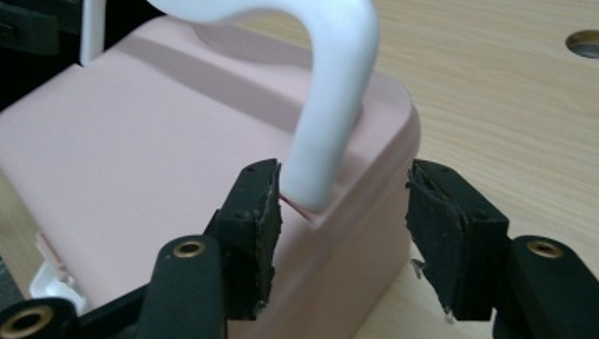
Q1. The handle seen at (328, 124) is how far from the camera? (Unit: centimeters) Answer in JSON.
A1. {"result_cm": 10}

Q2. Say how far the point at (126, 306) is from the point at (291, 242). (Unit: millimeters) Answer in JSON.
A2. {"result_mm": 66}

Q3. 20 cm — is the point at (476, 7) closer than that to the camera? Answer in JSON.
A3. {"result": false}

